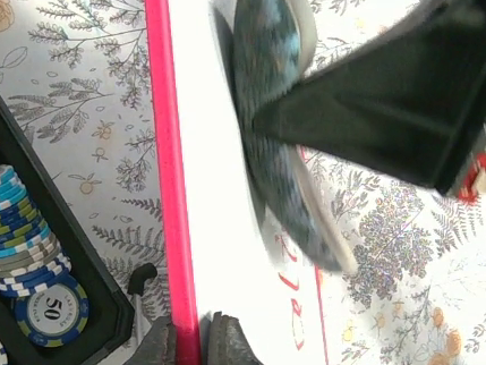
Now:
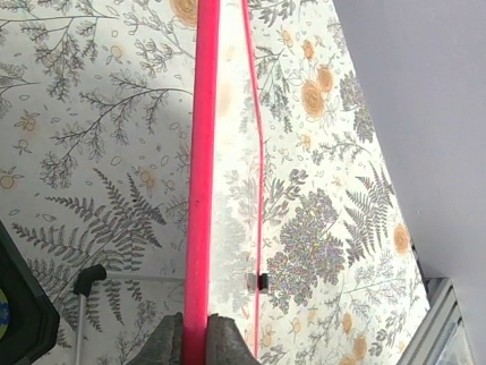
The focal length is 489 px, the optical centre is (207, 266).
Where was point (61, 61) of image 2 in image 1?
[133, 72]
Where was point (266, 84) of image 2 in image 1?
hidden
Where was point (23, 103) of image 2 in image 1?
[99, 114]
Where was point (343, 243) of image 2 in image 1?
[431, 233]
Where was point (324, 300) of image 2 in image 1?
[411, 294]
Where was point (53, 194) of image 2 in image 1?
[129, 197]
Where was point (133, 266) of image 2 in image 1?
hidden
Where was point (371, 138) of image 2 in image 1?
hidden
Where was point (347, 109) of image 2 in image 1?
hidden
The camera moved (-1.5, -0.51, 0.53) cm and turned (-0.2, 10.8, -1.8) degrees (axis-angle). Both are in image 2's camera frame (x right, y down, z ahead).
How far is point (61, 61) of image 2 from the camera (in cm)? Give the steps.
Same point in image 1: (133, 72)
Lens distortion: small
Without the rotation = (133, 72) rotated by (0.2, -10.8, 1.8) degrees = (41, 57)
Parallax in x = 41 - 61 = -20 px
Pixels from centre = 41 - 207 = -166 px
Depth = (focal length · move right - pixels from centre · move ahead) / parallax = (489 · (-1.5) - (-166) · 0.53) / (-20) = (-733.5 - (-87.98)) / (-20) = -645.52 / (-20) = 32.3 cm
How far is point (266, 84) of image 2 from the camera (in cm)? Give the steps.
Same point in image 1: hidden, so can't triangulate
Depth ≈ 47.8 cm
